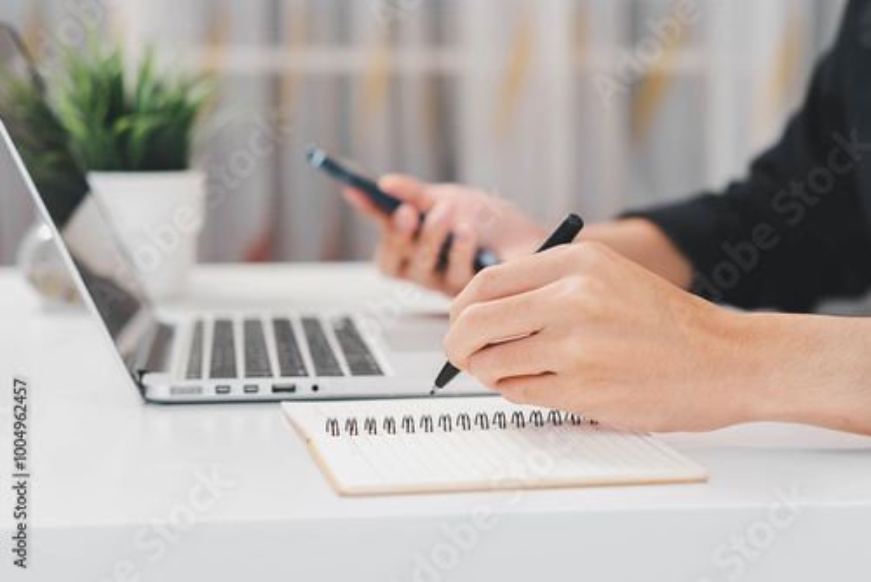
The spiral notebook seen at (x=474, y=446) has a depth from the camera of 692 millimetres.
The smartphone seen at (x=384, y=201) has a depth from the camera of 1078 millimetres.
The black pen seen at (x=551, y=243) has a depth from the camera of 729 millimetres.
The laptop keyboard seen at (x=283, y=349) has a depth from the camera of 868 millimetres.
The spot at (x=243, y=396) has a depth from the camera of 780 millimetres.
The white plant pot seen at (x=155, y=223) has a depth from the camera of 1113 millimetres.
